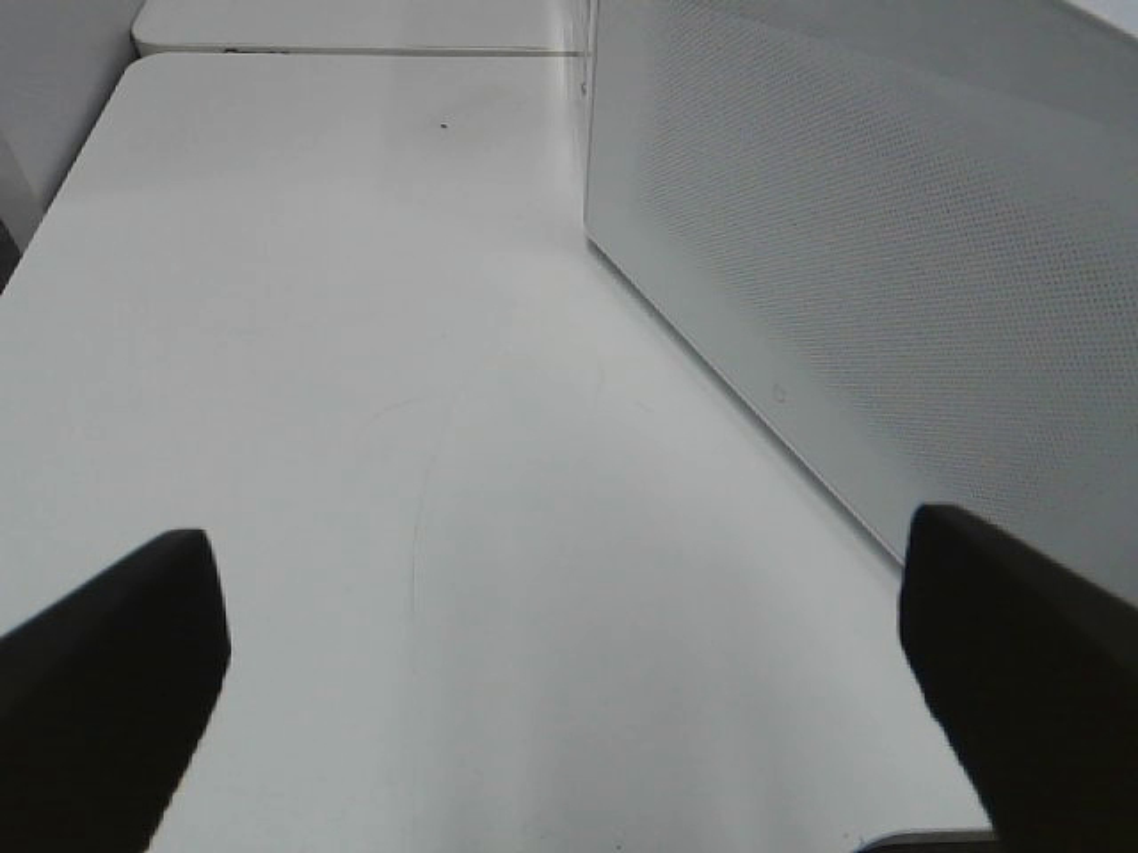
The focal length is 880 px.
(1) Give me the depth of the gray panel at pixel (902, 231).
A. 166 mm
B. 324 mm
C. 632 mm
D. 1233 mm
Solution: B
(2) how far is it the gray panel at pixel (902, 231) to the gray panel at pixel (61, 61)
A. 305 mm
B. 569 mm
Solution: B
